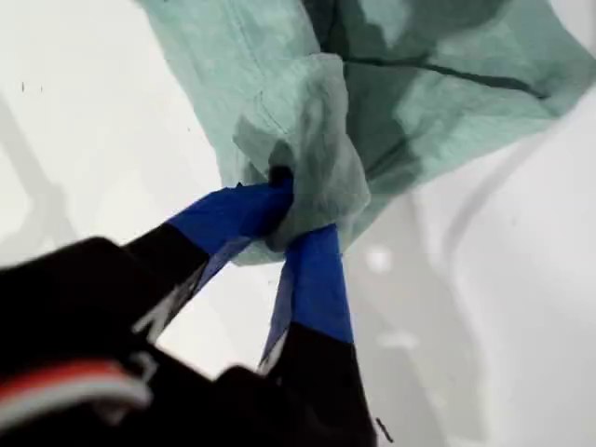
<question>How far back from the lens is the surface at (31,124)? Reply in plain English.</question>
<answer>From the lens, the surface at (31,124) is about 34.6 cm away.</answer>
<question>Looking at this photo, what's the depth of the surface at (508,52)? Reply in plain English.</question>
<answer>Relative to the camera, the surface at (508,52) sits at a depth of 19.8 cm.</answer>
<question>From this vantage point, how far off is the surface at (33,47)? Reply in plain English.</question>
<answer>From the viewpoint of this photo, the surface at (33,47) is 32.2 cm away.</answer>
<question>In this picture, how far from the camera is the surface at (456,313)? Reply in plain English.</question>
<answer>From the lens, the surface at (456,313) is about 25.2 cm away.</answer>
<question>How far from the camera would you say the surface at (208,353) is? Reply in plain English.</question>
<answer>The z-distance from the camera to the surface at (208,353) is 34.2 cm.</answer>
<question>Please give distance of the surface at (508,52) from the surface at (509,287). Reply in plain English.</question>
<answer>The segment joining the surface at (508,52) and the surface at (509,287) has a length of 11.5 cm.</answer>
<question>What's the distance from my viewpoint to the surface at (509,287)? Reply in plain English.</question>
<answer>In camera coordinates, the surface at (509,287) has a depth of 23.7 cm.</answer>
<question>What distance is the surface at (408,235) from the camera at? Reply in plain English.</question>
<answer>From the viewpoint of this photo, the surface at (408,235) is 25.1 cm away.</answer>
